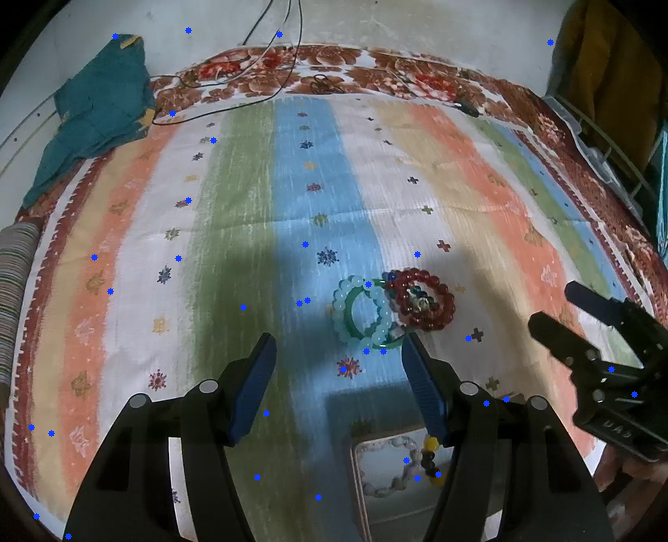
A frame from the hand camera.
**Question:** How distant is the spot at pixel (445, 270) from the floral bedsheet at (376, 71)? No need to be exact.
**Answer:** Looks like 68 cm.

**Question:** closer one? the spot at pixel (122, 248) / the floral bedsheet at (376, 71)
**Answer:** The spot at pixel (122, 248) is closer.

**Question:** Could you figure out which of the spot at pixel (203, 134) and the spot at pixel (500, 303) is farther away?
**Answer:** The spot at pixel (203, 134) is further away.

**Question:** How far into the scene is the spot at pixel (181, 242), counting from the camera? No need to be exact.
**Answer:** 26 cm.

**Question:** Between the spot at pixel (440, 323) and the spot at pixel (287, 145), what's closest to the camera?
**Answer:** The closer one is the spot at pixel (440, 323).

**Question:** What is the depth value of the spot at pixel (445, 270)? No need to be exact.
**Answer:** Approximately 28 cm.

